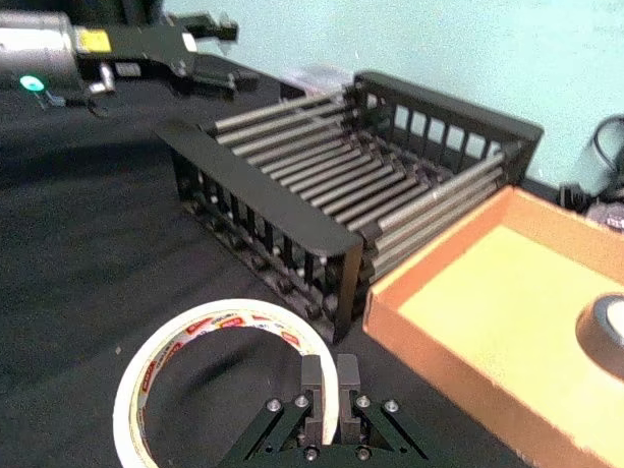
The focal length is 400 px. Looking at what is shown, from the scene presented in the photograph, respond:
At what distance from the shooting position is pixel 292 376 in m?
0.248

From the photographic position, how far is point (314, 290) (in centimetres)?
27.9

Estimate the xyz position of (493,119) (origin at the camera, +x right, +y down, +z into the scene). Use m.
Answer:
(0.167, -0.105, 0.368)

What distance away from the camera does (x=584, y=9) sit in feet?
1.212

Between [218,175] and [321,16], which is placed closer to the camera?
[218,175]

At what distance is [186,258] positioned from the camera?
1.095 feet

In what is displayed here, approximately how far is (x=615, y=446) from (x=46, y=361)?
341mm

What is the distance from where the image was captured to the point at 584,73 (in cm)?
38.8

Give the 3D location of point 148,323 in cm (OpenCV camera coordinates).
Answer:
(-11.5, 6.2, 27.9)

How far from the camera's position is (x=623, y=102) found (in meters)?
0.374

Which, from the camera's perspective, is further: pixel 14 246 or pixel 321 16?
pixel 321 16

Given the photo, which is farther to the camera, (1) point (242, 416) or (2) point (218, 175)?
(2) point (218, 175)

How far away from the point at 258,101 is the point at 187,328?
1.694 ft

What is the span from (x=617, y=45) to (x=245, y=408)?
43.7 centimetres

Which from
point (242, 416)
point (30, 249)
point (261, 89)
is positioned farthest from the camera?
point (261, 89)

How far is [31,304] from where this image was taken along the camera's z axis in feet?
0.944

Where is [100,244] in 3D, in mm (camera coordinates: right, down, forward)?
(-182, 9, 344)

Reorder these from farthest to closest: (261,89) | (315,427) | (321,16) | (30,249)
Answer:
(261,89), (321,16), (30,249), (315,427)

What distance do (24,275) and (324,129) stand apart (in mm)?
321

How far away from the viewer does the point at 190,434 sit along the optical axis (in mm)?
217

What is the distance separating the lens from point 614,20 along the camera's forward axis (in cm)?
35.7

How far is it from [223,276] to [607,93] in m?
0.396

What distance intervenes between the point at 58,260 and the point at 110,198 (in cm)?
9.5
